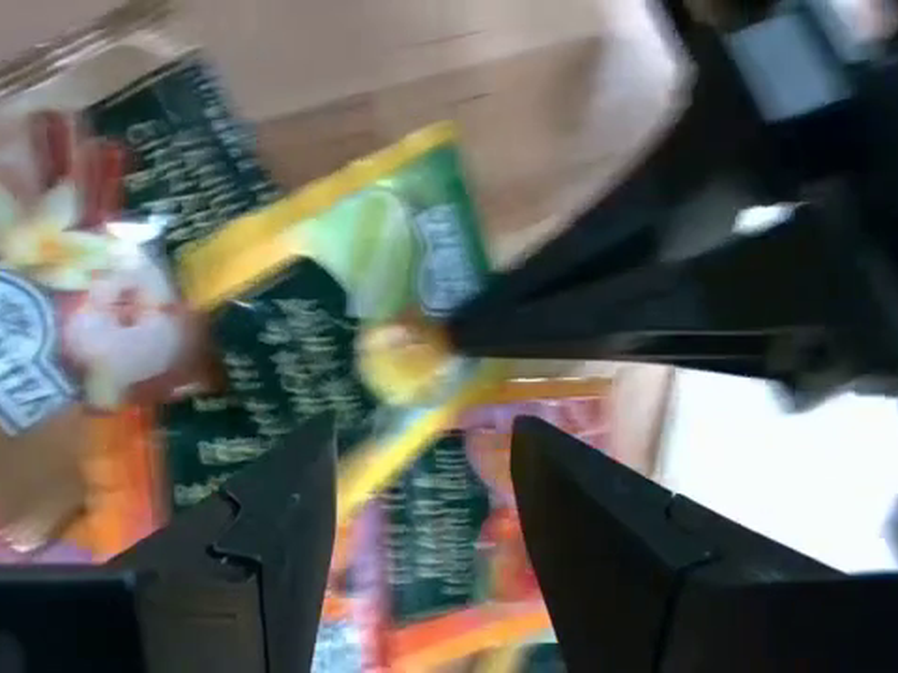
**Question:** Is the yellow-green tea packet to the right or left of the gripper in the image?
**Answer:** left

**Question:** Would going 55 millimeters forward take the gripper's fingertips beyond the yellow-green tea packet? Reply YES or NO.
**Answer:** YES

